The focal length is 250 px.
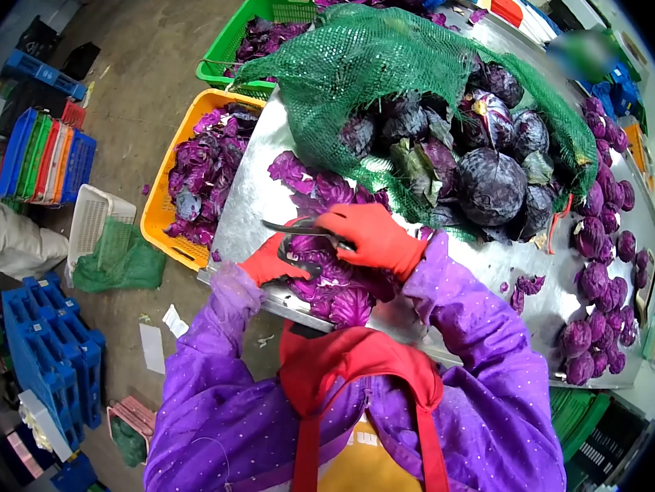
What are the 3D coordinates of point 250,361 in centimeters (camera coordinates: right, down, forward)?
(-42.8, 64.8, 126.8)

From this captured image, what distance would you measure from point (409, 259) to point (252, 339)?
1169 millimetres

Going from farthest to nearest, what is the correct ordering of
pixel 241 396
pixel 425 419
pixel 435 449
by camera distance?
1. pixel 241 396
2. pixel 425 419
3. pixel 435 449

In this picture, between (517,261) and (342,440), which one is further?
(517,261)

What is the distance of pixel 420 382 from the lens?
0.271m

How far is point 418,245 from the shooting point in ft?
1.065

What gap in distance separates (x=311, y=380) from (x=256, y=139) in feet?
1.532

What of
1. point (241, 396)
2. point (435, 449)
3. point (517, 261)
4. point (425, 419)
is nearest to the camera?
point (435, 449)

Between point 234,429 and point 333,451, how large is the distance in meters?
0.094

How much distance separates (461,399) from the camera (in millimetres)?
215

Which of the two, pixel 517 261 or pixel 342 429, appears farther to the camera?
pixel 517 261

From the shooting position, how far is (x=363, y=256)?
12.12 inches

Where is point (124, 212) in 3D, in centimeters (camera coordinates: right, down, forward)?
(-113.2, -19.0, 106.7)

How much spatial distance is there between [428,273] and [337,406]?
0.186 metres

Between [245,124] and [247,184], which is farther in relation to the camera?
[245,124]

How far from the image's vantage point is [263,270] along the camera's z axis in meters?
0.375

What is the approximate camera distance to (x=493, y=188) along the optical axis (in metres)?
0.354

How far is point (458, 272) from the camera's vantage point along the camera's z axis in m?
0.296

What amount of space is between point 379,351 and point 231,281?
0.759 ft

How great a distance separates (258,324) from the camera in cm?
124.7

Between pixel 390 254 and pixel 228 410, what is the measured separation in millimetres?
259

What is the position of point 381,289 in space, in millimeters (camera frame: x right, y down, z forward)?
(95, 76, 430)

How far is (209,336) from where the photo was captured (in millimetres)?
321
